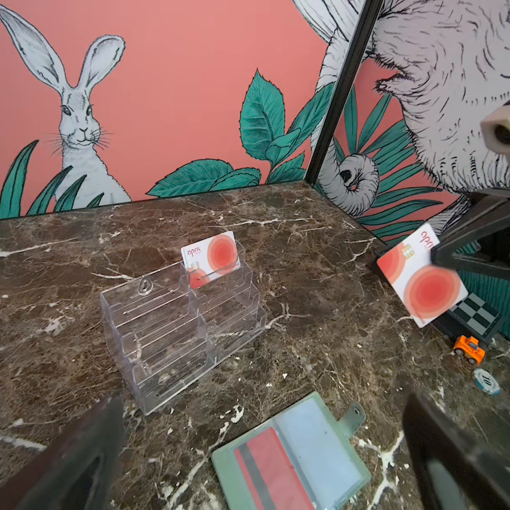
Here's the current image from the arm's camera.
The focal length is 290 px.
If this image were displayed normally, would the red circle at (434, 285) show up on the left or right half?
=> right
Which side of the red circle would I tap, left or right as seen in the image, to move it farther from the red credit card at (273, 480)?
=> left
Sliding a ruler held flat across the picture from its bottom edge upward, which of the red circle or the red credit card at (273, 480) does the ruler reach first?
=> the red credit card
